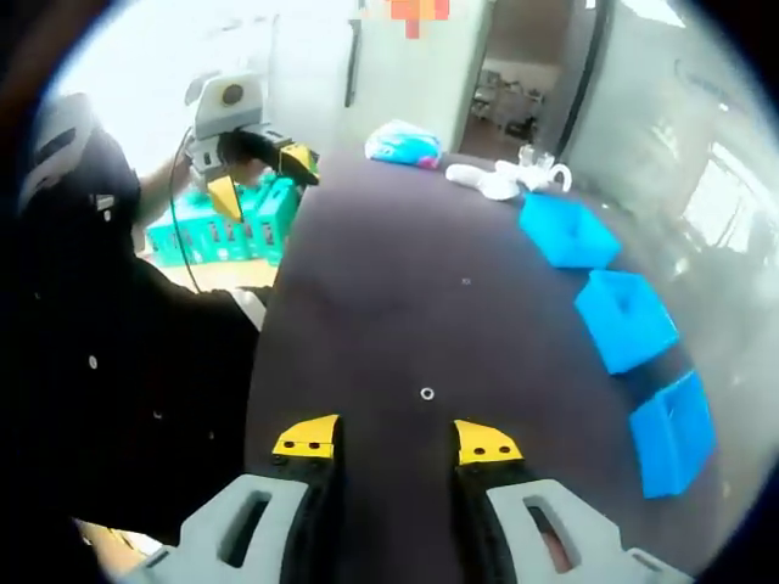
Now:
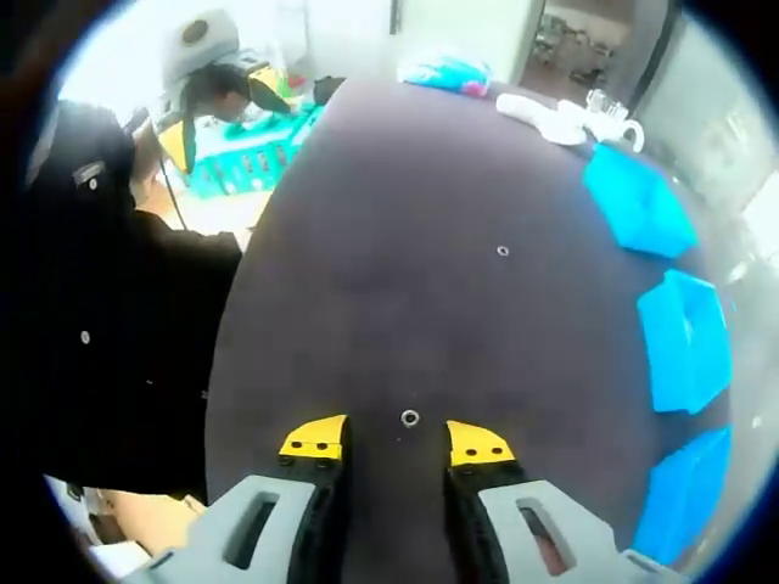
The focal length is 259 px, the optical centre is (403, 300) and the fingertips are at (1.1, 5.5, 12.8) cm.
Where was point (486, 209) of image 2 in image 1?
[448, 255]
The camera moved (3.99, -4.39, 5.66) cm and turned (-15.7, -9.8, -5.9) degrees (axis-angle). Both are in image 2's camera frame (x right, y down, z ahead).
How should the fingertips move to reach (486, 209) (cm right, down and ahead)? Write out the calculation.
Match in image 1: (448, 255)
Lens distortion: too large to triangulate
Depth ≈ 19.4 cm
Right of the camera ≈ 6.8 cm
Down from the camera ≈ -7.4 cm
Offset = (right, down, depth) − fingertips = (6.8, -7.4, 19.4) − (1.1, 5.5, 12.8) = (5.7, -12.9, 6.6) cm
Between the fingers? no
